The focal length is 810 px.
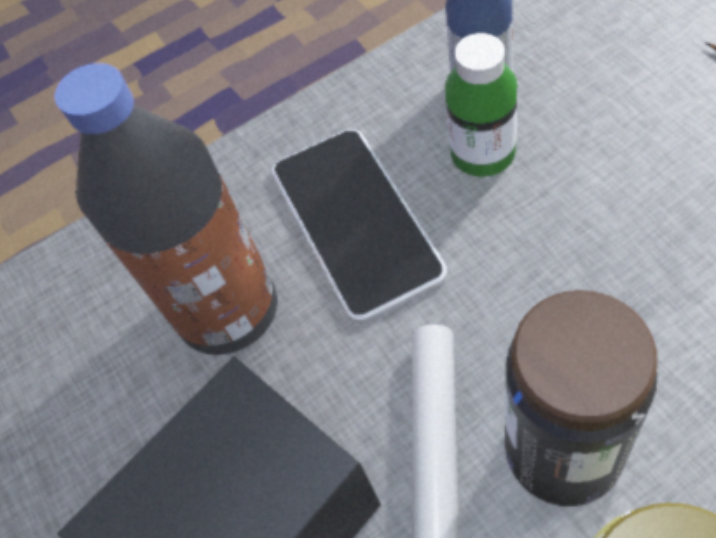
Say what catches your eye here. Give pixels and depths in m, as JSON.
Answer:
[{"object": "box", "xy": [222, 521], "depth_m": 0.387}, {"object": "jar", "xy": [577, 395], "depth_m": 0.333}, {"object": "bottle", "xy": [166, 215], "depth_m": 0.398}]

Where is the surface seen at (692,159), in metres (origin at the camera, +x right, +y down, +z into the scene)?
(0.232, -0.076, 0.543)

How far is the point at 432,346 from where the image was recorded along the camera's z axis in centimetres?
47.5

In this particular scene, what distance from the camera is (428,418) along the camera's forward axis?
454 mm

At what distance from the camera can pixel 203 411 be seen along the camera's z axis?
417 millimetres

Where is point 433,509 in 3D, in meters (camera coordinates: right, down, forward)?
(0.041, 0.127, 0.428)

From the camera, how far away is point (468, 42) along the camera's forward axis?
495 millimetres

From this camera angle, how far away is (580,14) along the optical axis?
0.63 metres

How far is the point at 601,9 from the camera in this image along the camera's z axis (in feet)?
2.06

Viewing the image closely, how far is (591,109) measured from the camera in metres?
0.58

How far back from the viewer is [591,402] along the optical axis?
1.085 ft

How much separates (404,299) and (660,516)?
228mm

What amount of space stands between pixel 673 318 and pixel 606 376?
17.7cm

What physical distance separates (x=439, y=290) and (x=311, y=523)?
0.19 metres
